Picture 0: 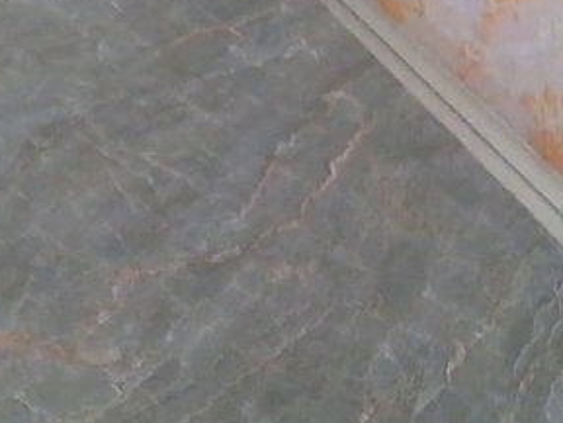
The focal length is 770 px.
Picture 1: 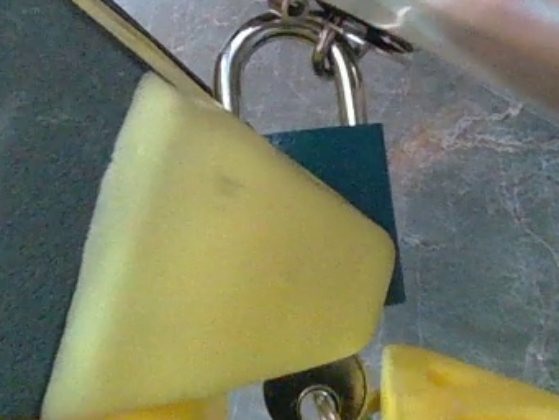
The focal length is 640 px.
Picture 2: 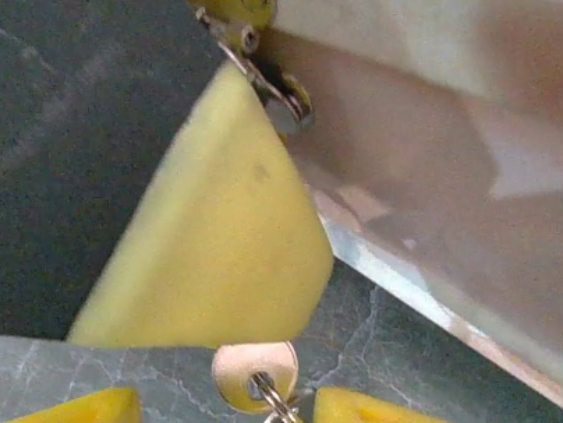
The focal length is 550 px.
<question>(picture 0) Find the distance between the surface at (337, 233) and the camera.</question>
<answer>About 0.284 metres</answer>
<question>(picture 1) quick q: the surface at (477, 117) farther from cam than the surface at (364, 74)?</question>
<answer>No</answer>
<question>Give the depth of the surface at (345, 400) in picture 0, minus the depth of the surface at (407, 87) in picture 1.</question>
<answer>0.087 metres</answer>
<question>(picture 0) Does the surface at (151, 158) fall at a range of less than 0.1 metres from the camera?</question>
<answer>No</answer>
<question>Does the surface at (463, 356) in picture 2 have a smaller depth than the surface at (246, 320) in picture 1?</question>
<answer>No</answer>
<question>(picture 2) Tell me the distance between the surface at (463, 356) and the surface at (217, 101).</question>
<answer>About 0.113 metres</answer>
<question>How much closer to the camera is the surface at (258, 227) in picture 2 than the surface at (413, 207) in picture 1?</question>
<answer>0.076 metres</answer>
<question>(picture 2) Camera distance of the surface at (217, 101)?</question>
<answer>About 0.060 metres</answer>
